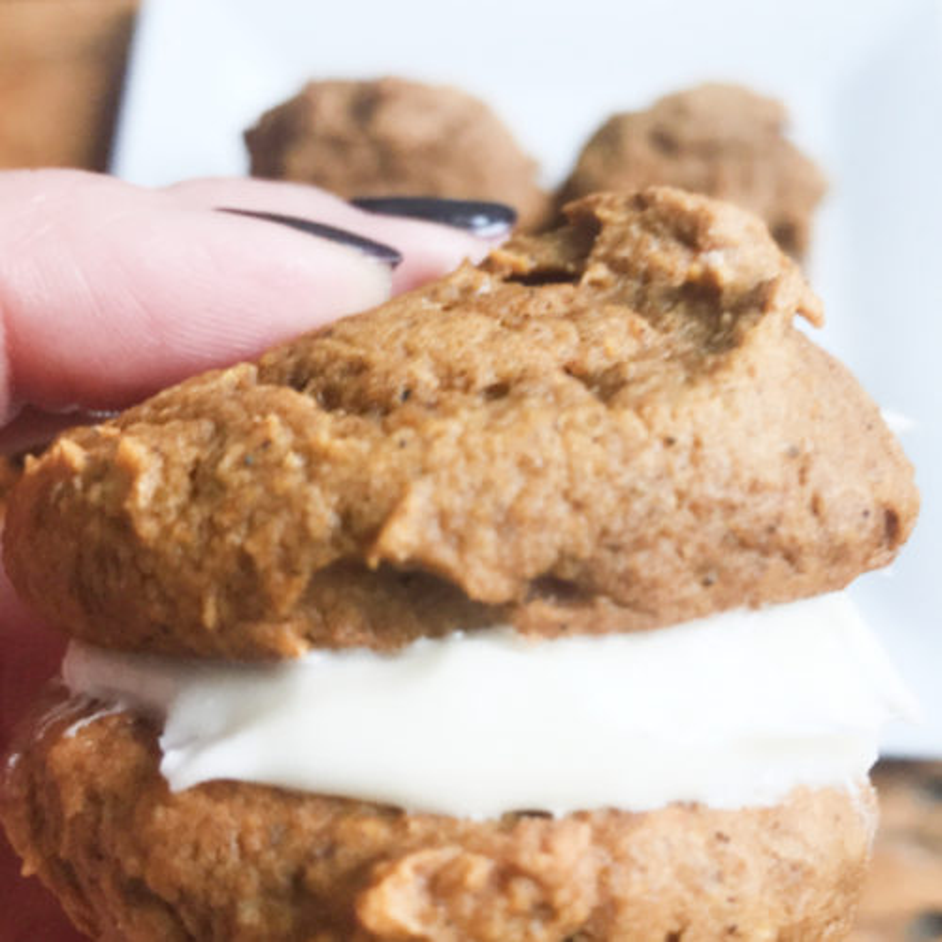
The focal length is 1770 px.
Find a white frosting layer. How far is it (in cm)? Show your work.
Position in the image: (532, 716)
Endpoints: (72, 686), (909, 709)
Span in pixels = √((909 - 72)² + (709 - 686)²) = 837 px
Real span ≈ 6.7 cm
Distance from the camera = focal length · real span / span in pixels = 1770 · 6.7 / 837 = 14.2 cm
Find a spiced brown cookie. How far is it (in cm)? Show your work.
Position in the image: (396, 146)
Endpoints: (249, 130), (535, 164)
Span in pixels = √((535 - 249)² + (164 - 130)²) = 288 px
Real span ≈ 4.6 cm
Distance from the camera = focal length · real span / span in pixels = 1770 · 4.6 / 288 = 28.3 cm
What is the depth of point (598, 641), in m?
0.143
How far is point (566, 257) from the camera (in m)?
0.161
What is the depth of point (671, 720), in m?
0.143
